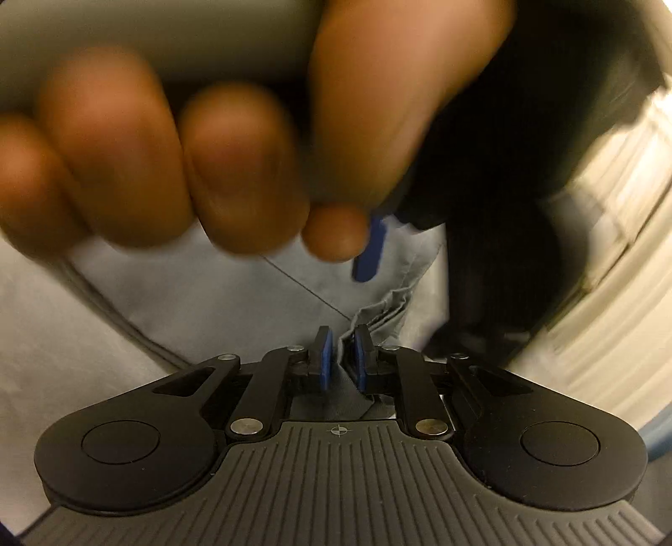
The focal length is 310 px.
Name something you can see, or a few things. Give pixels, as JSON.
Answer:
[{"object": "garment", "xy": [251, 303]}]

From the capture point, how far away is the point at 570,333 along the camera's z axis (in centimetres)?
123.8
